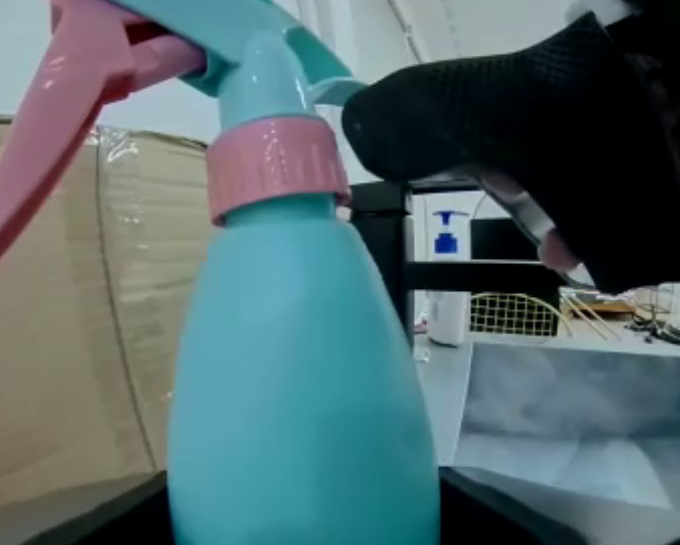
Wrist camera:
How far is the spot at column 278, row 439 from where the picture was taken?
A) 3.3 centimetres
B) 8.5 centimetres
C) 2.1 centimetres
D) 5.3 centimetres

D

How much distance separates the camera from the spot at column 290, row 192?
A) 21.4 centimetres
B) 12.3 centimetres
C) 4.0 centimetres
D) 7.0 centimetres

D

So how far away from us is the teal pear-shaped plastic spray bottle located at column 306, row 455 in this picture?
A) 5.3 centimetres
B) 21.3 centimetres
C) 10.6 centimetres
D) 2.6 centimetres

A

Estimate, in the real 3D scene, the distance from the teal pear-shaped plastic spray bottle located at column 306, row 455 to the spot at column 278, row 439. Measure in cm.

0.7 centimetres

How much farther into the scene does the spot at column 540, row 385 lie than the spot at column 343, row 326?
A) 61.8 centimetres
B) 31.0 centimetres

B

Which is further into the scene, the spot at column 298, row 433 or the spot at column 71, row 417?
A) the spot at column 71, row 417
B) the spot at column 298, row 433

A

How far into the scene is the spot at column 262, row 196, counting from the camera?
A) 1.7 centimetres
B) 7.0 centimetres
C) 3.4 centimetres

B

